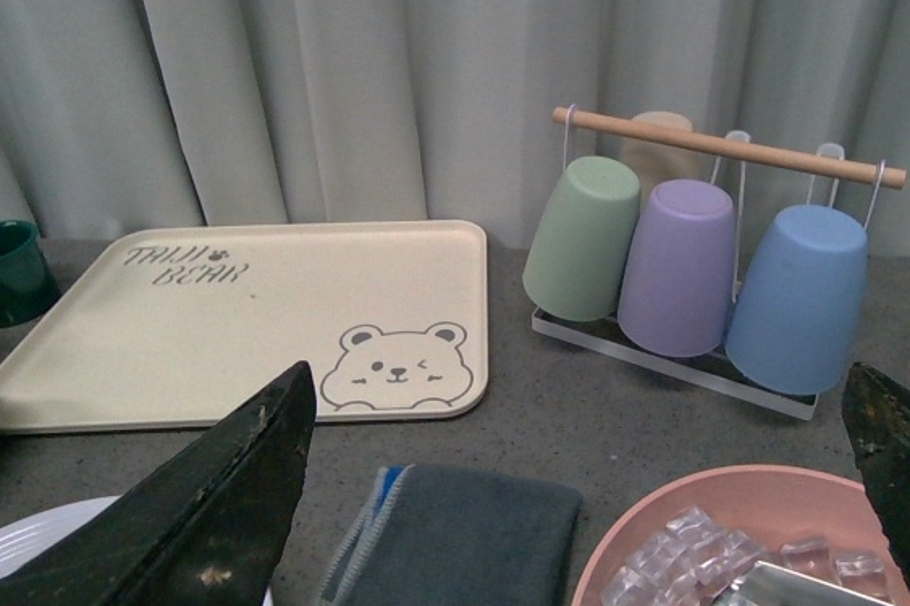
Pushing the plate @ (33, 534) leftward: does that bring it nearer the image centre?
no
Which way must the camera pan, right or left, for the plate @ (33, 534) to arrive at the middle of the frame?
left
